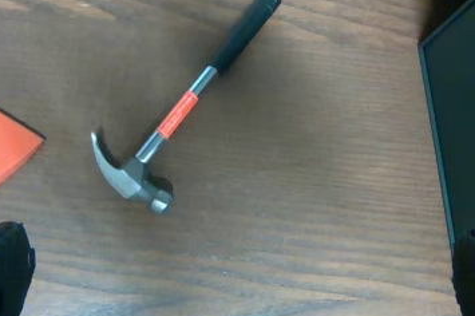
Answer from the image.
Q: how far left-right is the hammer handle at (265, 3) relative to the hand
A: 1.6 centimetres right
Q: What's the along-axis gap between the gripper tips and the hammer handle at (265, 3)?
A: 25.8 centimetres
